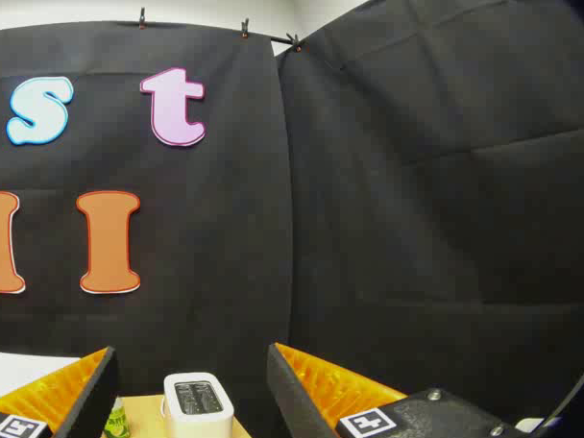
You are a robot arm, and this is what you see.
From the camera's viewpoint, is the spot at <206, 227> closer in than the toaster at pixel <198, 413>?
No.
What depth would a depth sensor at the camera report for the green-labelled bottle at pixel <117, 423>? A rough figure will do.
Close to 44 cm.
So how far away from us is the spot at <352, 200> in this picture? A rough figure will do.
Depth: 87 cm.
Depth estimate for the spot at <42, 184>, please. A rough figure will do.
57 cm or so.
